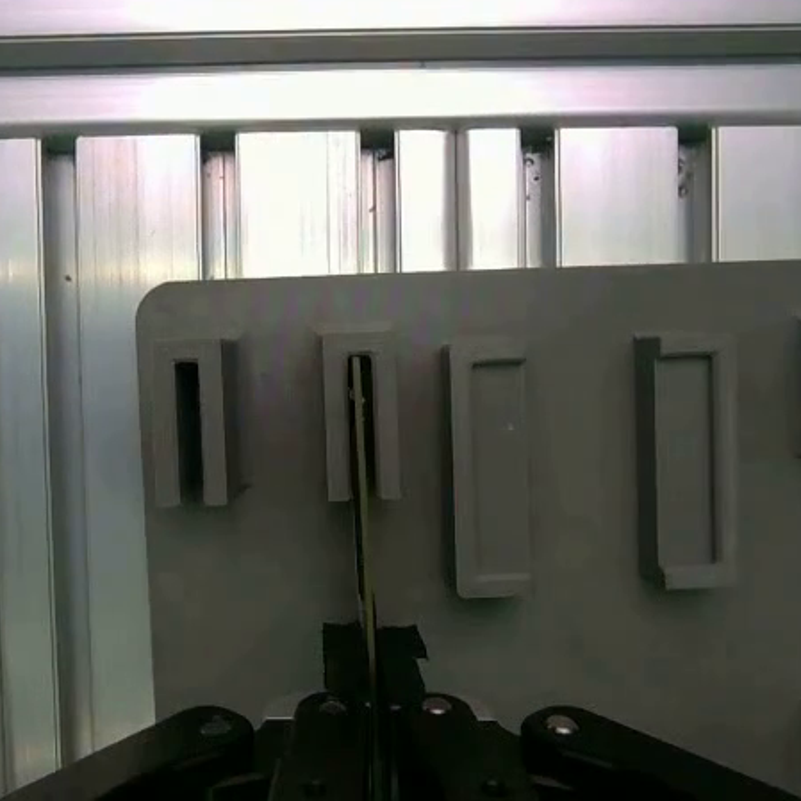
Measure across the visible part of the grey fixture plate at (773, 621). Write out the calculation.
Actual size ≈ 10.9 cm
Opposite edges: (517, 272), (517, 721)
Apparent size = 721 − 272 = 449 px
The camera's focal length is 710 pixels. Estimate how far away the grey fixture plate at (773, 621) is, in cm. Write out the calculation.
Distance = focal length × actual size ÷ apparent size = 710 × 10.9 ÷ 449 = 17.2 cm
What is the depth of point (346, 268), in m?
0.176
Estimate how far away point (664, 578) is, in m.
0.161
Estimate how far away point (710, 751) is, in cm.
17.2
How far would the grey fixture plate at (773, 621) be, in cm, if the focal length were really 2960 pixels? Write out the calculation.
Distance = focal length × actual size ÷ apparent size = 2960 × 10.9 ÷ 449 = 71.9 cm
